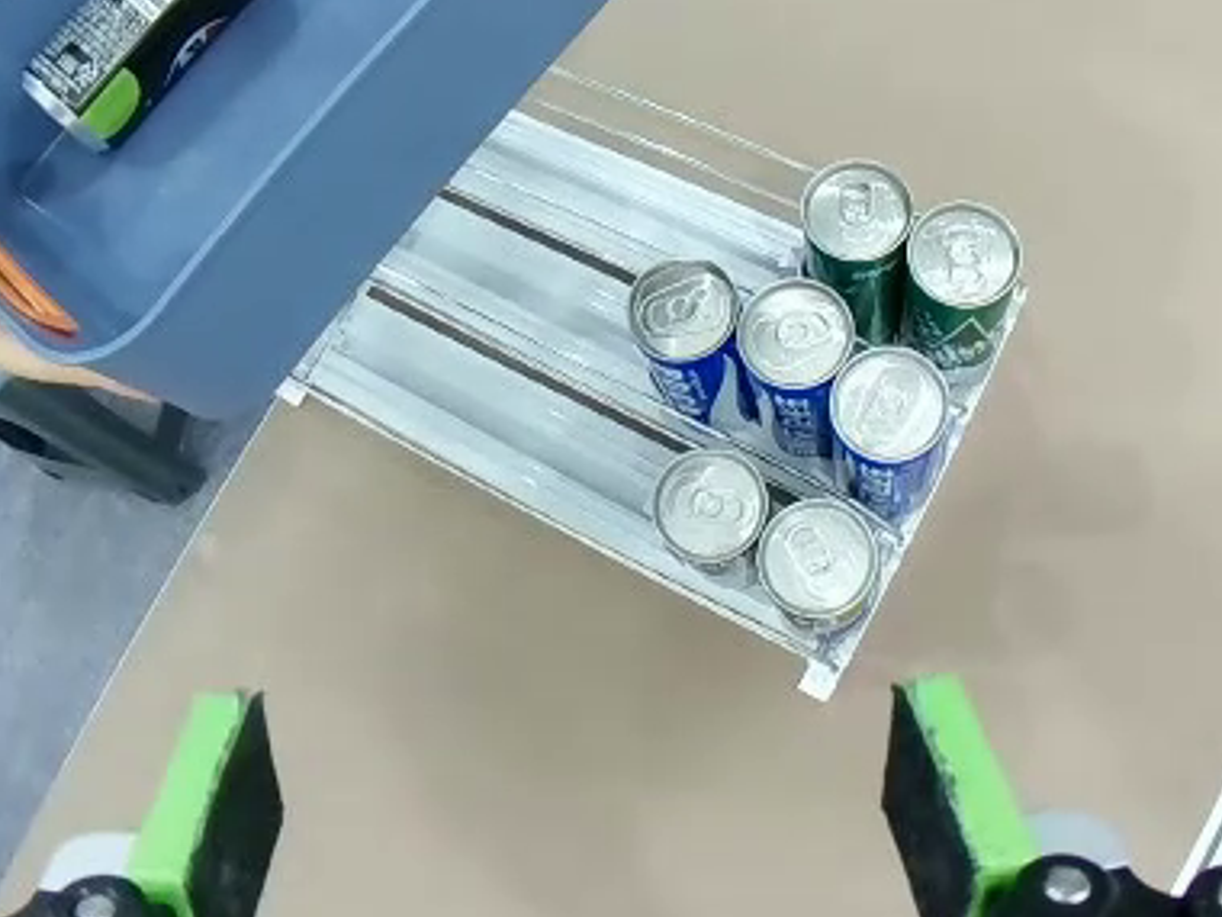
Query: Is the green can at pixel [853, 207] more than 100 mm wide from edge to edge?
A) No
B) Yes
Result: A
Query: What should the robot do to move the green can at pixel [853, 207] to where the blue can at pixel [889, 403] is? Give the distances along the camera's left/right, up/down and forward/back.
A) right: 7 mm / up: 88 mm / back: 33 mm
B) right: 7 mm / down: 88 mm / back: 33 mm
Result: B
